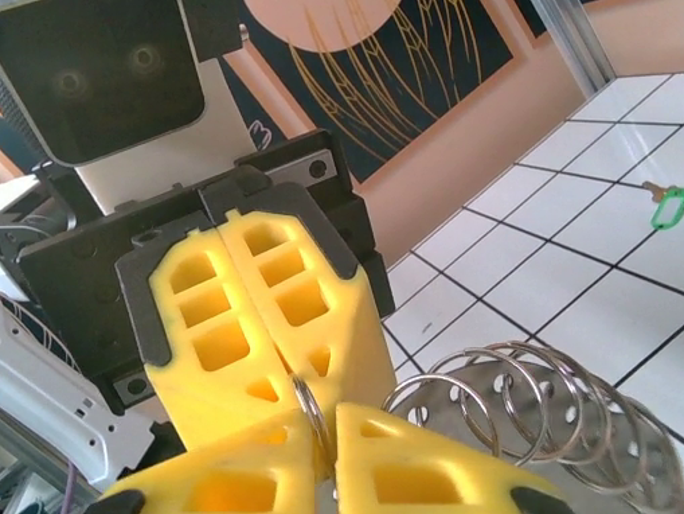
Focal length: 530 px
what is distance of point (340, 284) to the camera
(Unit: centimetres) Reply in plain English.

The depth of point (340, 284) is 11.6cm.

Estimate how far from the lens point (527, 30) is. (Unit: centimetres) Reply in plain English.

Point (527, 30) appears at a camera distance of 80.7cm.

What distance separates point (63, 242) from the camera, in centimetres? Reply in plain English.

Measured from the camera, point (63, 242) is 13.8cm away.

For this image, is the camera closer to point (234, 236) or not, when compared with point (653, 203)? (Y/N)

Y

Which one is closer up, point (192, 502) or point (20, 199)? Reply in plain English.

Comparing point (192, 502) with point (20, 199), the nearer to the camera is point (192, 502).

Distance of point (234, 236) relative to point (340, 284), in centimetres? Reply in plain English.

Point (234, 236) lies at a distance from point (340, 284) of about 3.1cm.

